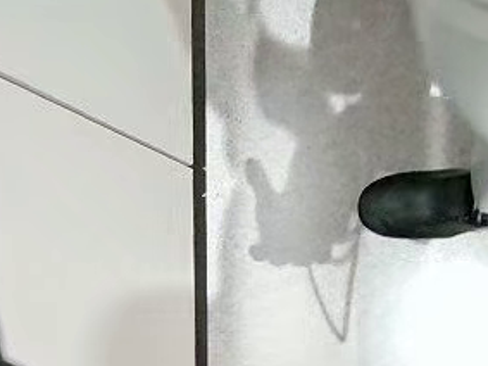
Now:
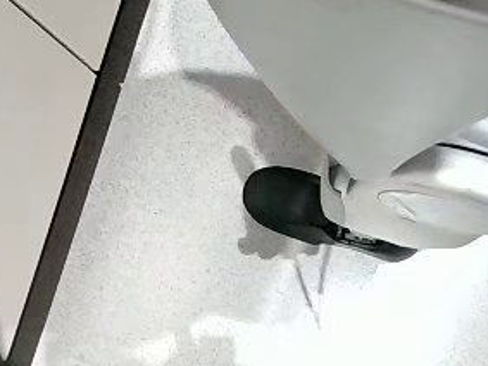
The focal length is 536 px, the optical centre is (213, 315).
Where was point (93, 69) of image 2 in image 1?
[188, 164]
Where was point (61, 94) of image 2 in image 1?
[174, 197]
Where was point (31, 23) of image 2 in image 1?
[142, 148]
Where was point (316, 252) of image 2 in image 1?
[457, 247]
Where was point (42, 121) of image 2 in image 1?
[167, 227]
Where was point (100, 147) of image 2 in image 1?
[208, 230]
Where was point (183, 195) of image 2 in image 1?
[300, 243]
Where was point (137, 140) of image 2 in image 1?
[238, 211]
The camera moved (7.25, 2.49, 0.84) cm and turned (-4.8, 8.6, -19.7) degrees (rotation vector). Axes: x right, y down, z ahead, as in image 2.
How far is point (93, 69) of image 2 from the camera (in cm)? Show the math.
Match in image 1: (188, 164)
Lens distortion: too large to triangulate
Estimated depth: about 52.7 cm
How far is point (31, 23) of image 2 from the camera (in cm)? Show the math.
Match in image 1: (142, 148)
Lens distortion: too large to triangulate
Estimated depth: about 42.6 cm
